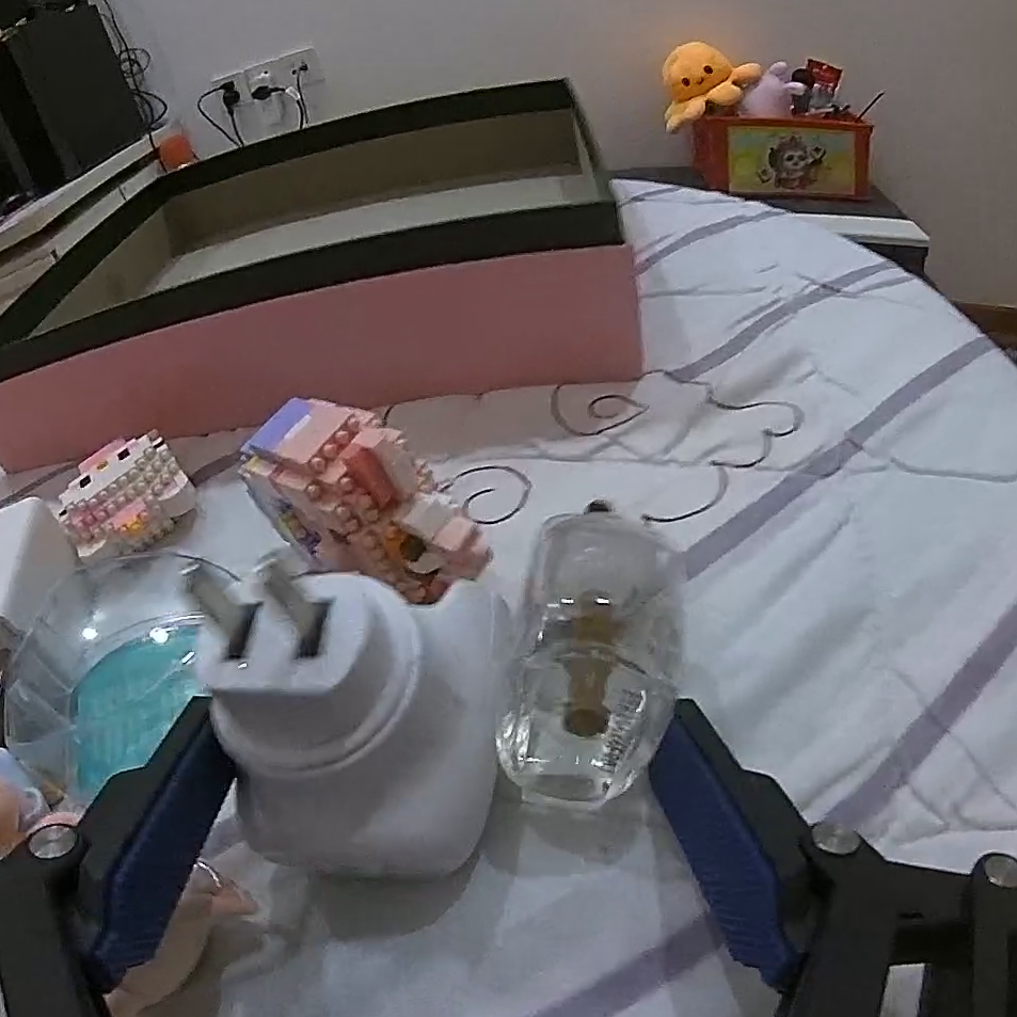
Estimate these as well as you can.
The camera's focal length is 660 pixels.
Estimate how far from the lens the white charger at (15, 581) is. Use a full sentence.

The estimated depth of the white charger at (15, 581) from the camera is 0.144 meters.

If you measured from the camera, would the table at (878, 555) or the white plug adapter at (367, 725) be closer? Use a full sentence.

Between the table at (878, 555) and the white plug adapter at (367, 725), the one closer to the camera is the white plug adapter.

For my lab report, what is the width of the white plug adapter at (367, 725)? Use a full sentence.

Width-wise, the white plug adapter at (367, 725) comes in at 0.045 meters.

